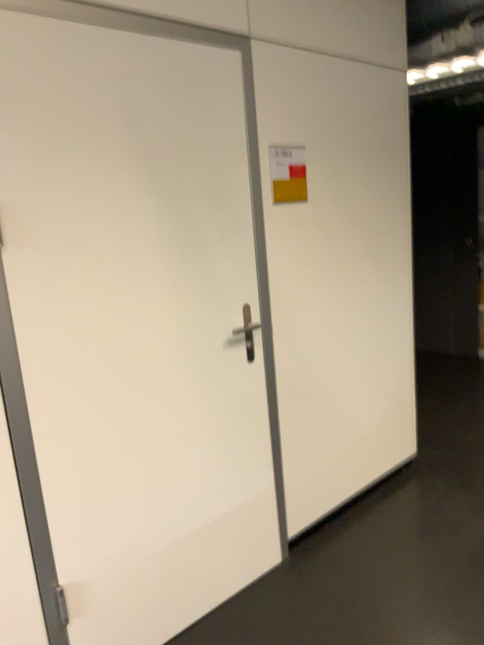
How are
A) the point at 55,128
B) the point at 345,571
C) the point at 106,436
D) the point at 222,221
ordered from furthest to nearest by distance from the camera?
the point at 345,571
the point at 222,221
the point at 106,436
the point at 55,128

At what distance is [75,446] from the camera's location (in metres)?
1.63

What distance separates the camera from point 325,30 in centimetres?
226

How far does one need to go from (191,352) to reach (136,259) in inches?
15.4

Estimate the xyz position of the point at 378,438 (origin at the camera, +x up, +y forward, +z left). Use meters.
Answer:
(-0.61, 2.83, -0.70)

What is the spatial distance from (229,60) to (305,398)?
1.37 meters

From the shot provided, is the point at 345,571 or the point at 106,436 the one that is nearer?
the point at 106,436

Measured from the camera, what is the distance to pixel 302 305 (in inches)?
90.8

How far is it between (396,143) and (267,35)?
3.15ft

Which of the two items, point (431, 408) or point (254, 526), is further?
point (431, 408)

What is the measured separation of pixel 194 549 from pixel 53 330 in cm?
99

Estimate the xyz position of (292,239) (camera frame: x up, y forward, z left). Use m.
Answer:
(0.33, 2.23, -0.20)

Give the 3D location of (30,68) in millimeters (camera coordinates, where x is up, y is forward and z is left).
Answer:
(672, 1447, 565)

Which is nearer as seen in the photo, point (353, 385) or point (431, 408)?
point (353, 385)

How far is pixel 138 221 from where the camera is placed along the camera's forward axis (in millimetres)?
1722

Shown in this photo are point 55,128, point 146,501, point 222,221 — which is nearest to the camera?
point 55,128

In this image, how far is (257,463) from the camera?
7.18ft

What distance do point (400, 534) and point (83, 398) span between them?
158cm

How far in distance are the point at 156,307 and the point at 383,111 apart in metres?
1.58

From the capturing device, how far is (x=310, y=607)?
6.66 ft

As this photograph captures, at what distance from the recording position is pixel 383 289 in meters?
2.74

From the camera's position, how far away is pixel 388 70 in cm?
259

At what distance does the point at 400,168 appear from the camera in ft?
9.04
